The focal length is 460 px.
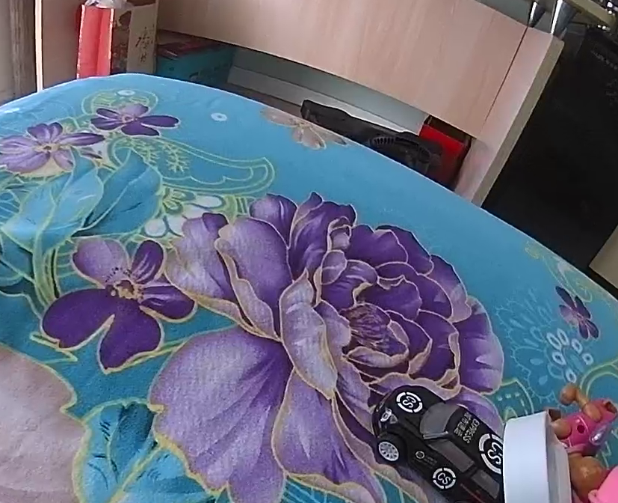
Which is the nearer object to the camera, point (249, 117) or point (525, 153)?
point (249, 117)

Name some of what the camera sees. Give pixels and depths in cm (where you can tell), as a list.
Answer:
- black toy car [438,454]: 16.5 cm
- white band [531,476]

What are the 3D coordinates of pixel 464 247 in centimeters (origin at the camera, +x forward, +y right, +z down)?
(32.0, 11.2, -0.8)

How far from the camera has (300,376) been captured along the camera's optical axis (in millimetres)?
194

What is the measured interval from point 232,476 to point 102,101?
12.96 inches

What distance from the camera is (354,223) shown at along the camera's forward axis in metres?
0.301

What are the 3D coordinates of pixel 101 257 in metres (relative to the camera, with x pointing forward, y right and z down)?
(0.203, -0.097, -0.001)

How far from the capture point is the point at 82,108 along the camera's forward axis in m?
0.334

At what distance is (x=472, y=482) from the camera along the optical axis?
6.23 inches

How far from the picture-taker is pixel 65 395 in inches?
6.00

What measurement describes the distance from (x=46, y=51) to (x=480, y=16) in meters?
1.199

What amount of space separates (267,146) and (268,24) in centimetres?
118.8

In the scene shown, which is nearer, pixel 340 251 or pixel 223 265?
pixel 223 265

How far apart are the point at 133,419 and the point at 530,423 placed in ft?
0.528

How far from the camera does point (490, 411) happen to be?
0.704 ft

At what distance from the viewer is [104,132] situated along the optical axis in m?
0.310

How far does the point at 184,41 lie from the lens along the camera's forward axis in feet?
4.616
